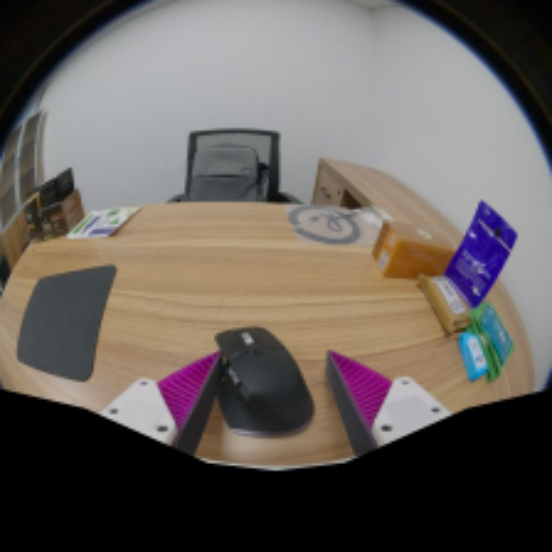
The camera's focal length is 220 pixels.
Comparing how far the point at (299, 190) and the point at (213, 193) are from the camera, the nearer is the point at (213, 193).
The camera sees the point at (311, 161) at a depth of 142.9 centimetres.
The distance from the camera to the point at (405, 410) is 6.9 centimetres.
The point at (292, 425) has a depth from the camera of 14.7 centimetres.
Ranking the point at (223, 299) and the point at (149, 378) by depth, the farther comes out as the point at (223, 299).
